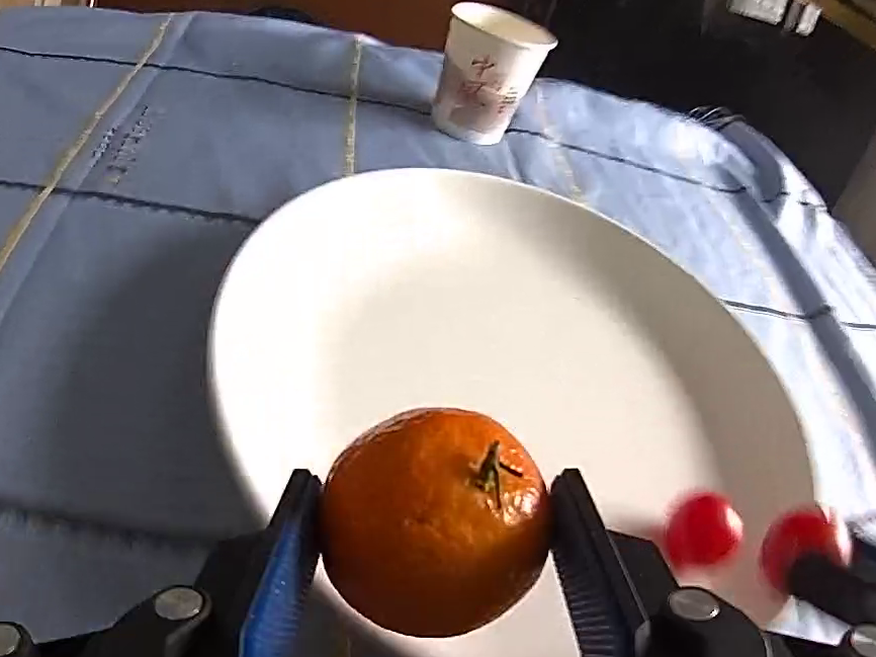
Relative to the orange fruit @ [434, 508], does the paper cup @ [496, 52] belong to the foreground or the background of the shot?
the background

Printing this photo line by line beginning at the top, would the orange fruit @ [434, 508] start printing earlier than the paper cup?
no

